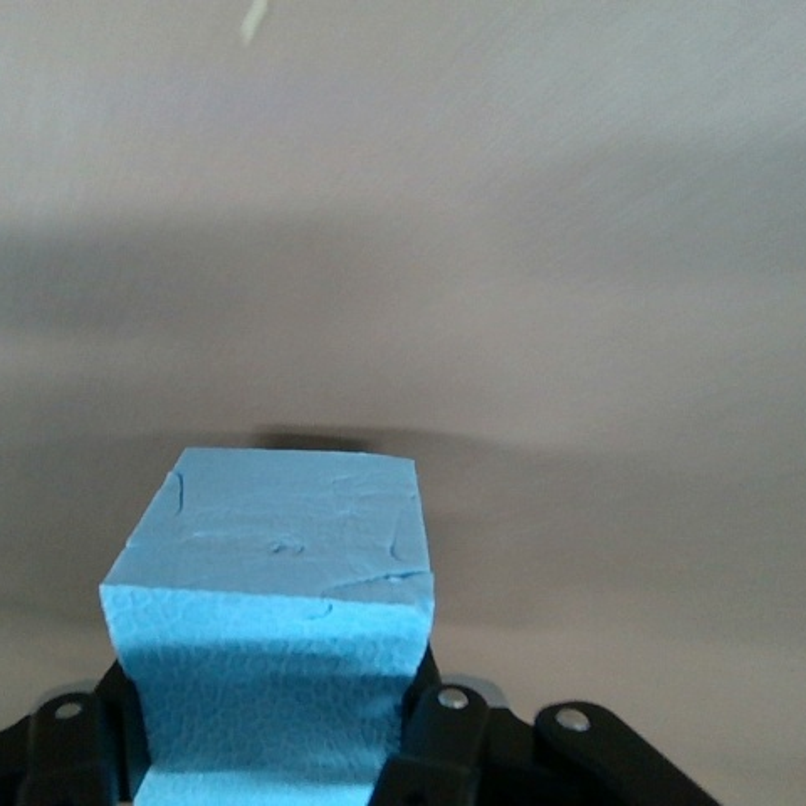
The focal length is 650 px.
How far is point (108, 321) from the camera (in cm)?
18.7
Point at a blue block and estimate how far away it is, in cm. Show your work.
Location: (266, 595)
Endpoints: (108, 627), (430, 627)
Apparent span = 430 - 108 = 322 px
Real span ≈ 5.9 cm
Distance from the camera = focal length * real span / apparent span = 650 * 5.9 / 322 = 11.9 cm
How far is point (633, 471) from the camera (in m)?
0.184
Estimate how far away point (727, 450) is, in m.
0.179
